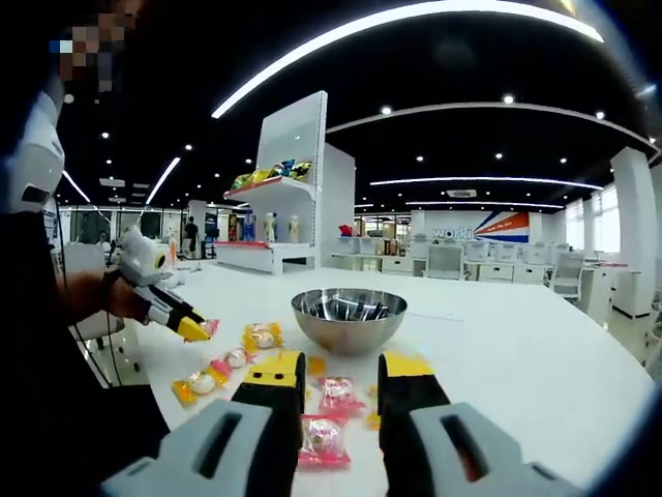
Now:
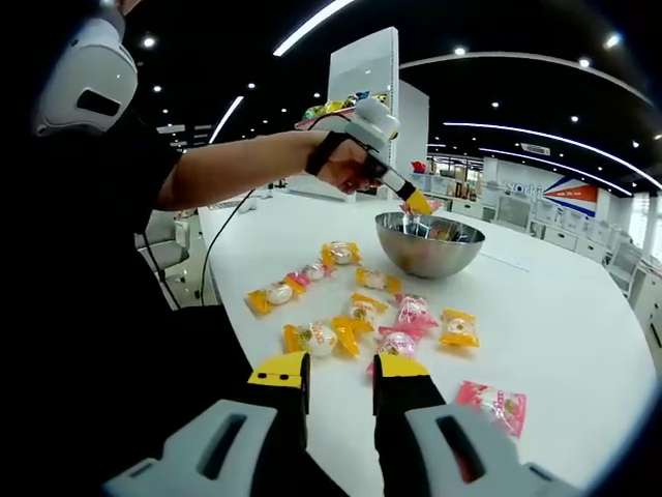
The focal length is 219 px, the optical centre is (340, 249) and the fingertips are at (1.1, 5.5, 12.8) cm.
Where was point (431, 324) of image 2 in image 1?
[358, 405]
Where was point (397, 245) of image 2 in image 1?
[316, 329]
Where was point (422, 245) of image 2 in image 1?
[341, 328]
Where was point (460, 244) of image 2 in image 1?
[381, 321]
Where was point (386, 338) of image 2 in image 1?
[309, 426]
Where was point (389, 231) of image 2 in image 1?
[306, 315]
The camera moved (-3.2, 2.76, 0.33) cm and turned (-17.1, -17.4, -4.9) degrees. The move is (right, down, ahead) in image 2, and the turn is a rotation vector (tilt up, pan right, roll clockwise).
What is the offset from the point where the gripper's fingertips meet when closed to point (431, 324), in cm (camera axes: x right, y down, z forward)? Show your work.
In image 1: (358, 405)
Lens distortion: too large to triangulate
Estimated depth ≈ 22.5 cm
Right of the camera ≈ 10.5 cm
Down from the camera ≈ 8.6 cm
Offset = (right, down, depth) - fingertips = (10.5, 8.6, 22.5) - (1.1, 5.5, 12.8) = (9.4, 3.1, 9.7) cm
Would the fingertips close on that exact spot? no
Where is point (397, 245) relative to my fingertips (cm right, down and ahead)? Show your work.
In image 1: (316, 329)
Lens distortion: too large to triangulate
Estimated depth ≈ 31.3 cm
Right of the camera ≈ 8.4 cm
Down from the camera ≈ -0.6 cm
Offset = (right, down, depth) - fingertips = (8.4, -0.6, 31.3) - (1.1, 5.5, 12.8) = (7.3, -6.1, 18.5) cm
Would the fingertips close on that exact spot? no
